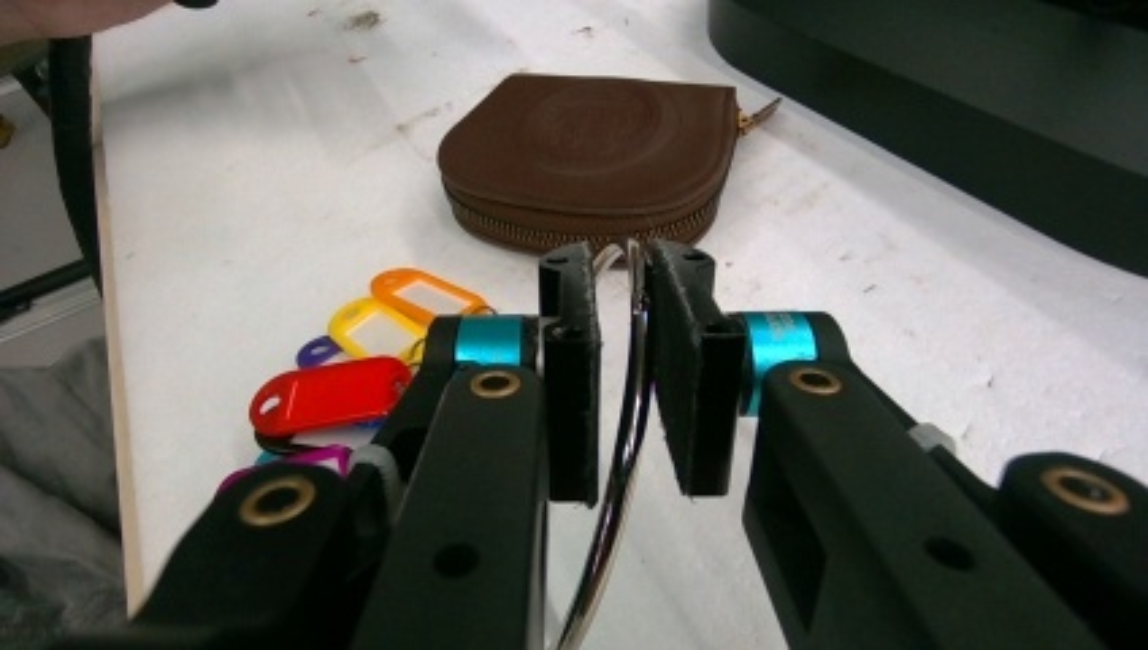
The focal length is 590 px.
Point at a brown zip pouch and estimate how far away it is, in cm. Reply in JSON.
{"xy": [583, 155], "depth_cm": 20.7}
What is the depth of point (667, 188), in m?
0.190
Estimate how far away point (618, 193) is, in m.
0.192
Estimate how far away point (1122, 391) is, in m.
0.153
